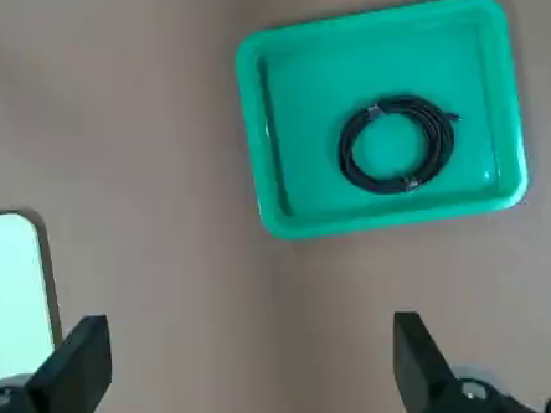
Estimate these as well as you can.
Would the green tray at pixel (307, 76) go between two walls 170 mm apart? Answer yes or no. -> no
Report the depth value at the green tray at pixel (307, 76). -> Looks like 626 mm.
